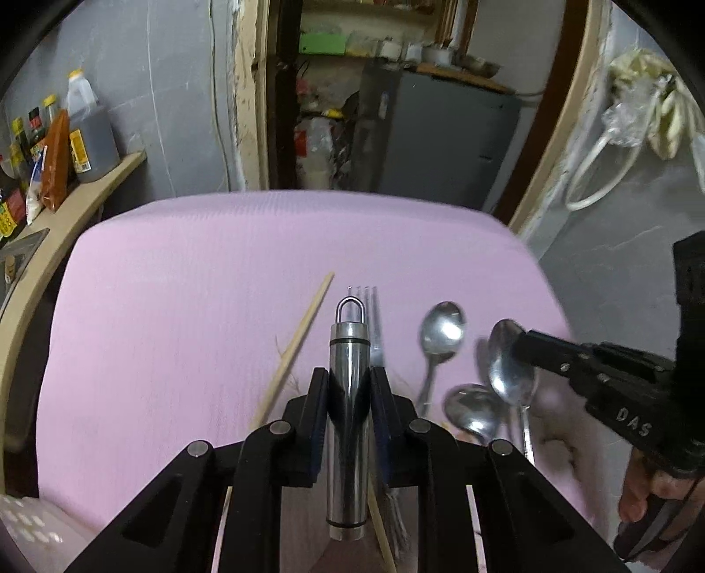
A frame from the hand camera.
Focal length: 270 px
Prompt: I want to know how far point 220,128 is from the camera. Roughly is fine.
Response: 38 cm

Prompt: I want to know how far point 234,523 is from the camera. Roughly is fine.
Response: 4 cm

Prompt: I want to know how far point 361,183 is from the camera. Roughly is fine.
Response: 118 cm

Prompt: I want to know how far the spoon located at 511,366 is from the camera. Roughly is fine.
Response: 15 cm

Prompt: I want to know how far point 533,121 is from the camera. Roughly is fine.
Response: 47 cm

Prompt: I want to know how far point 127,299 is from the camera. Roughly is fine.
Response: 16 cm

